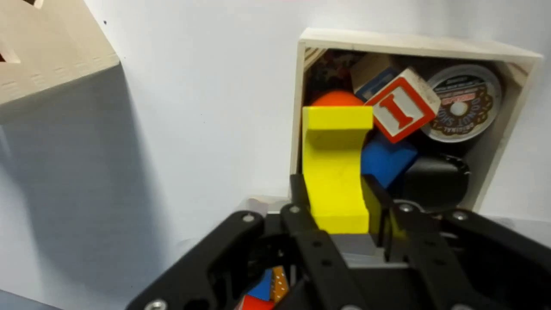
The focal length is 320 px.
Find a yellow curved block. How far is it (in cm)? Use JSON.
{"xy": [335, 159], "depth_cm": 16.9}
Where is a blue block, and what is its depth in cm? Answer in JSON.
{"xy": [385, 159], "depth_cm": 20.6}
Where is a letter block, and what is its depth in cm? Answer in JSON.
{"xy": [398, 109], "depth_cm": 18.3}
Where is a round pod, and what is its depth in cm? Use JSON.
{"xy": [460, 103], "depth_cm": 19.6}
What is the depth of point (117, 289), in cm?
42.2
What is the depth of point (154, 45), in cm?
25.8
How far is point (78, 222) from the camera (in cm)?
37.4
